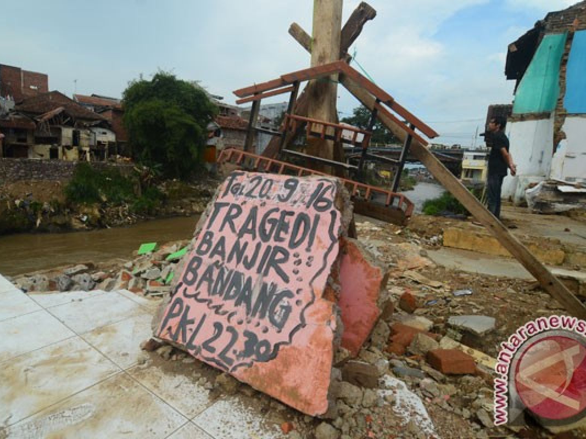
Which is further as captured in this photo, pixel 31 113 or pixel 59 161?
pixel 31 113

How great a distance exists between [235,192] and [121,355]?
152cm

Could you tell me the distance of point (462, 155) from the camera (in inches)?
1475

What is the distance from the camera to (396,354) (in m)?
2.65

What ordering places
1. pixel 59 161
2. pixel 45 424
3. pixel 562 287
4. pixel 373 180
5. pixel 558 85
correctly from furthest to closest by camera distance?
pixel 373 180 > pixel 59 161 > pixel 558 85 > pixel 562 287 > pixel 45 424

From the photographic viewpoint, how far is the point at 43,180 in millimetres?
18658

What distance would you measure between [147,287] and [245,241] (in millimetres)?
2356

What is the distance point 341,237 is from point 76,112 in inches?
1156

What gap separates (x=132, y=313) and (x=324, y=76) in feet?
9.22

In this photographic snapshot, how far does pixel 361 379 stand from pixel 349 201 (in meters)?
1.24

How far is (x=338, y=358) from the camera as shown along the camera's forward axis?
1.95 m

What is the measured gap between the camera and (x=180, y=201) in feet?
78.6

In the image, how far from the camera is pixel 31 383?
6.90 feet

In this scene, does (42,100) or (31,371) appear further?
(42,100)

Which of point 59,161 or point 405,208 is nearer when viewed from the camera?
point 405,208

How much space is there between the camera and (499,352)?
288 centimetres

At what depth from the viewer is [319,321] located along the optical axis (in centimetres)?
199

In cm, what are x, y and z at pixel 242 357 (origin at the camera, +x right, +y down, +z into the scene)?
(-32, 87, 207)

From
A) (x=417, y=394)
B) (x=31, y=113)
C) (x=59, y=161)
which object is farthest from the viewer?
(x=31, y=113)

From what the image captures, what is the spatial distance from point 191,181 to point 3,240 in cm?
1333

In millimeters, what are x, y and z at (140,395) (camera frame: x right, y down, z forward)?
(-932, 1074, 2008)

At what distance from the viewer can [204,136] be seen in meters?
25.8

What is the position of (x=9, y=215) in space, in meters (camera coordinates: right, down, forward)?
(-13.75, -0.18, 15.93)
